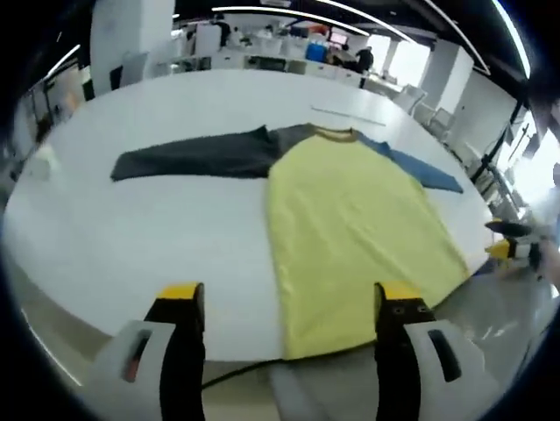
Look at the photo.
[INFO] farther object (the dark grey sleeve at pixel [193, 158] | the blue sleeve at pixel [421, 168]): the blue sleeve
[INFO] the blue sleeve at pixel [421, 168] to the dark grey sleeve at pixel [193, 158] dist: 0.555 meters
[INFO] shallower of the spot at pixel [393, 217] and the white table at pixel [131, 237]: the white table at pixel [131, 237]
[INFO] the spot at pixel [341, 317] observed depth: 0.167 meters
